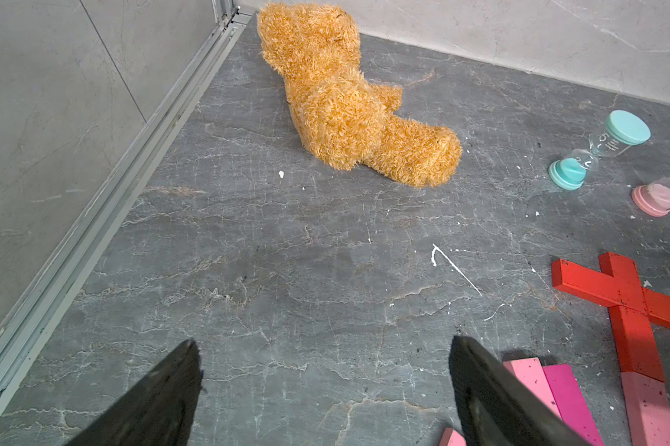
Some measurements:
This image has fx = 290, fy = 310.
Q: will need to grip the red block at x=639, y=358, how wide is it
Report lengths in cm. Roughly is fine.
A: 4 centimeters
